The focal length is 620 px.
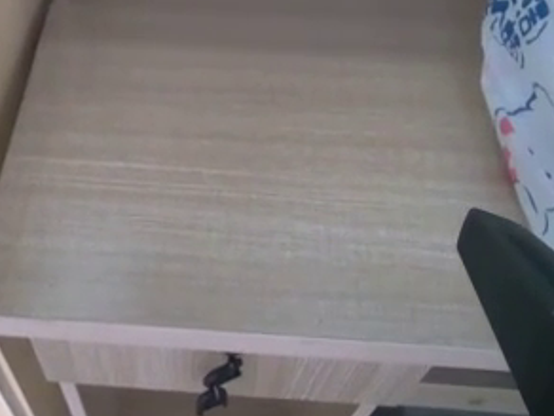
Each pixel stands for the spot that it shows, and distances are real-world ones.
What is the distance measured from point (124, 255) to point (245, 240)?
78mm

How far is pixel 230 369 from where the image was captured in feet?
1.326

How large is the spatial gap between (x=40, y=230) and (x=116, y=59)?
0.170m

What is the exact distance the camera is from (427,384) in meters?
0.477

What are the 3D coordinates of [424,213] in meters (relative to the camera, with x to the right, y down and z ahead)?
(0.093, 0.005, 0.445)

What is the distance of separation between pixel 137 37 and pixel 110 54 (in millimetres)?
30

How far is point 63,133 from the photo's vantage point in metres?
0.438

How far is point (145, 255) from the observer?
388mm

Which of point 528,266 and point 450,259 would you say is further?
point 450,259

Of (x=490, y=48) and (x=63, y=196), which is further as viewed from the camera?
(x=490, y=48)

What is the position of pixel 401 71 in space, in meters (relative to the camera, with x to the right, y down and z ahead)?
(0.092, -0.105, 0.532)

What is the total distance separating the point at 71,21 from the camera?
0.513m

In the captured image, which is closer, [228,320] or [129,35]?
[228,320]

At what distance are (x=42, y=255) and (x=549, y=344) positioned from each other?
0.328 metres

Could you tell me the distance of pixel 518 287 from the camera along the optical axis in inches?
4.56

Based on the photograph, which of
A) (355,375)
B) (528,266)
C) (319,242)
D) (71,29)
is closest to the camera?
(528,266)

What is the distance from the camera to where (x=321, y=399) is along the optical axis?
0.499 metres

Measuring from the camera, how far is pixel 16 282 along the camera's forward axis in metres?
0.362

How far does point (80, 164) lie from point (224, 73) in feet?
0.464

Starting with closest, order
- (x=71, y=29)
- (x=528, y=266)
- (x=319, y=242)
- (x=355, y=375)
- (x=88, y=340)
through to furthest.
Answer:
(x=528, y=266) < (x=88, y=340) < (x=319, y=242) < (x=355, y=375) < (x=71, y=29)

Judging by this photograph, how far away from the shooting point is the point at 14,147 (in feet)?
1.396

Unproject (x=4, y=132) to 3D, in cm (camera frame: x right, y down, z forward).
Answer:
(-20.7, -5.9, 45.9)

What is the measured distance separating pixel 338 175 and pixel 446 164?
0.079 m
